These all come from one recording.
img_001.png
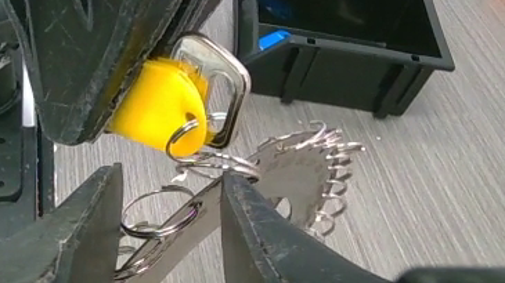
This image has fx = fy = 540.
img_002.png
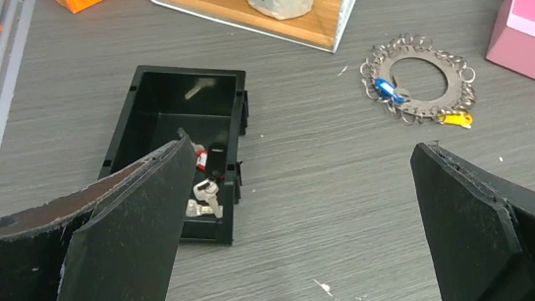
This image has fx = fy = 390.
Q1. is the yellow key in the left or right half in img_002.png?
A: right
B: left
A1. A

